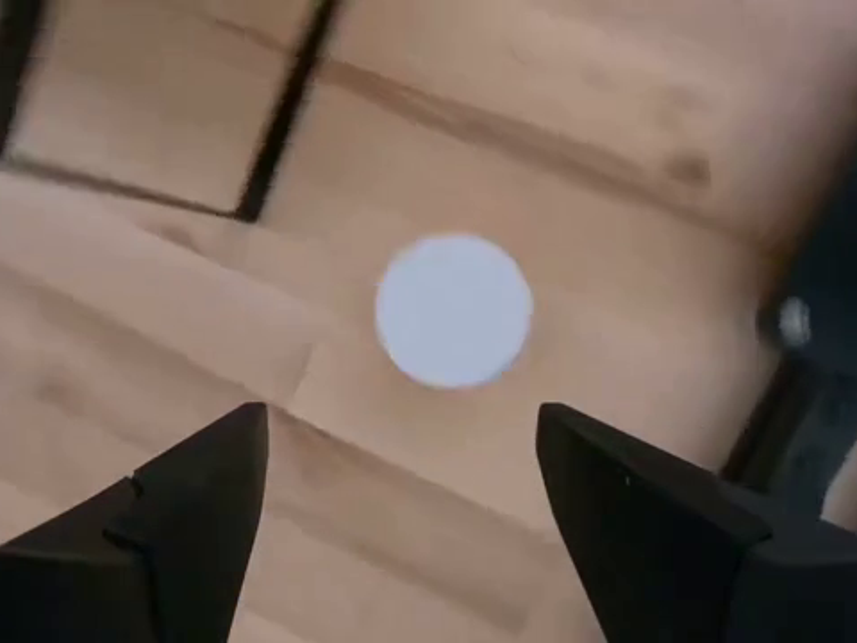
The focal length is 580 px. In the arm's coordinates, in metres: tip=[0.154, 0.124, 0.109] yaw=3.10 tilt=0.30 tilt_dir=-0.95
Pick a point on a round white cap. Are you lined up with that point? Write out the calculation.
Round white cap: at (452, 308)
Spot straight below the gripper: (428, 363)
Gap right in the image ~ 0.006 m
Gap up in the image ~ 0.017 m
Image right, in the arm's axes = (cos(yaw), sin(yaw)) = (cos(3.10), sin(3.10)) = (-0.999, 0.042)
Image up, in the arm's axes = (-sin(yaw), cos(yaw)) = (-0.042, -0.999)
Move = gap right * image right + gap up * image up = 0.006 * (-0.999, 0.042) + 0.017 * (-0.042, -0.999) = (-0.007, -0.017) m
Target = tip + move = (0.154, 0.124) + (-0.007, -0.017) = (0.147, 0.107) m
Distance to move = sqrt((-0.007)**2 + (-0.017)**2) = 0.018 m
Lined up (within 0.02 m)? 0.018 < 0.02, so yes
